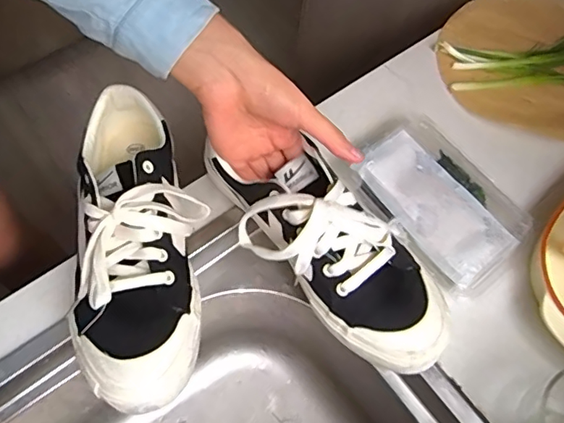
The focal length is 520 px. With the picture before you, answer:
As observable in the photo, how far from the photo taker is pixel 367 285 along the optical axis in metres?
0.433

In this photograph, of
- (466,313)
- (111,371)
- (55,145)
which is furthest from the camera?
(55,145)

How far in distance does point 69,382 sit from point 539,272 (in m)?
0.422

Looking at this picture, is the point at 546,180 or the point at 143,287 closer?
the point at 143,287

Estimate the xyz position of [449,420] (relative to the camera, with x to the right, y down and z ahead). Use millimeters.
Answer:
(138, 171, 448)

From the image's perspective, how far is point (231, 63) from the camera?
376mm

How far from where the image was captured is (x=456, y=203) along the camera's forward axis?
51.3 centimetres

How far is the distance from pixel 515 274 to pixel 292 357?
0.260 meters

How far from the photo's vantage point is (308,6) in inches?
38.84

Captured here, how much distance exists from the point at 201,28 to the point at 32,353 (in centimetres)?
29.4

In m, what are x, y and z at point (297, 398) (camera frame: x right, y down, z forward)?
(0.017, 0.208, 0.606)

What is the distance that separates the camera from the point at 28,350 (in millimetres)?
434

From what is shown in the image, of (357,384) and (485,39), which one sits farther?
(485,39)

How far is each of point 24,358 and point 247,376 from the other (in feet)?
0.847

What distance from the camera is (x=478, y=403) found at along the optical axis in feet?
1.496

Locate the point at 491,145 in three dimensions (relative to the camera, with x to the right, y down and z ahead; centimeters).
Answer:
(22.7, -7.2, 56.2)

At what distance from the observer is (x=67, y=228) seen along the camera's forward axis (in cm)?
134.0

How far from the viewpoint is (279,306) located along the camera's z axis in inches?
20.29

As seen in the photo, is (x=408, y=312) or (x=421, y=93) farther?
(x=421, y=93)

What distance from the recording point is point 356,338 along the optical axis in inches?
16.71

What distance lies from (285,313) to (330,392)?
0.129 metres

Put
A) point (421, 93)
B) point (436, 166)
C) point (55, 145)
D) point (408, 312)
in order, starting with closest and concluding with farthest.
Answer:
1. point (408, 312)
2. point (436, 166)
3. point (421, 93)
4. point (55, 145)

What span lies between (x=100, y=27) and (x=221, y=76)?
9.5 centimetres
